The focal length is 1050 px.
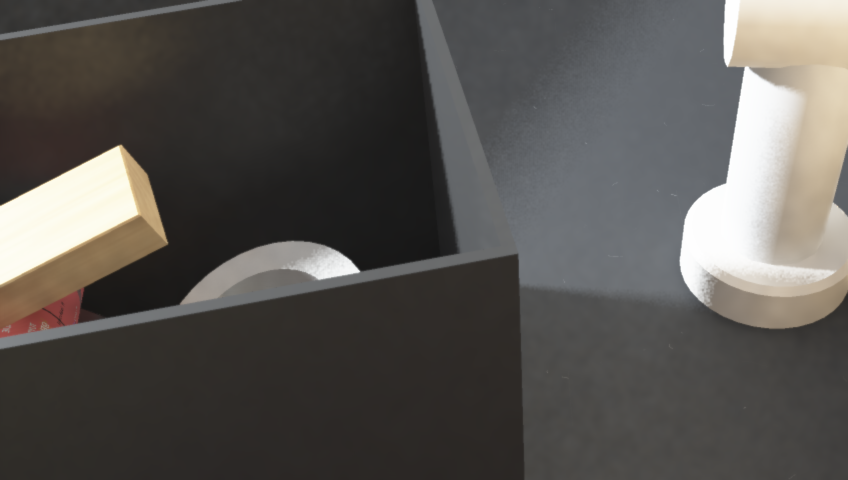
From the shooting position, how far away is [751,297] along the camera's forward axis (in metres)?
0.593

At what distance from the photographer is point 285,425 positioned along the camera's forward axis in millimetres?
406

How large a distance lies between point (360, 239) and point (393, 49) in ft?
0.428

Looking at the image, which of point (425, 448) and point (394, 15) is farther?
point (394, 15)

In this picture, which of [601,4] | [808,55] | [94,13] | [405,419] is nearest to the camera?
[405,419]

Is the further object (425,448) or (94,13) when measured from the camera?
(94,13)

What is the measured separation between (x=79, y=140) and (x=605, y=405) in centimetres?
31.3

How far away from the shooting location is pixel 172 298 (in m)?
0.622

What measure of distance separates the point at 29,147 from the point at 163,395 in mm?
210

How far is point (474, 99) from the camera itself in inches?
31.01

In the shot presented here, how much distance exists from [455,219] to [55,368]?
209mm

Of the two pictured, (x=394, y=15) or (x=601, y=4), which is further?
(x=601, y=4)

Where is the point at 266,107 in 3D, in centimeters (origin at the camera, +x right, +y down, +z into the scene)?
(-8.1, -6.8, 54.0)

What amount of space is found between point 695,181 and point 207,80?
0.343m

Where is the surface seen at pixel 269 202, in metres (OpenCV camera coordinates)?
(-0.086, -0.021, 0.584)

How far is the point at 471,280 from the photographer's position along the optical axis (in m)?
0.368

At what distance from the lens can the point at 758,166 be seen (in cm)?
55.8

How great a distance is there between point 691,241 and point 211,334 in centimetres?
34.5

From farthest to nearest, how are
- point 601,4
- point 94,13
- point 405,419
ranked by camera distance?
point 601,4
point 94,13
point 405,419

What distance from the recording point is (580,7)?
2.834 ft

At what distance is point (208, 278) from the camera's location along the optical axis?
1.742ft

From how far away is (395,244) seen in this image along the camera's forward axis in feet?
2.045

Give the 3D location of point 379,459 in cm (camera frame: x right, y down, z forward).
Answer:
(-1.8, 9.0, 43.3)
